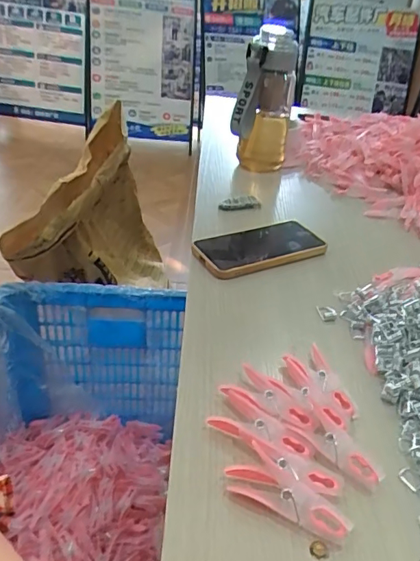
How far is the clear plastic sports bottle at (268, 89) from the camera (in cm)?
75.2
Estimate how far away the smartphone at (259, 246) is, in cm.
58.0
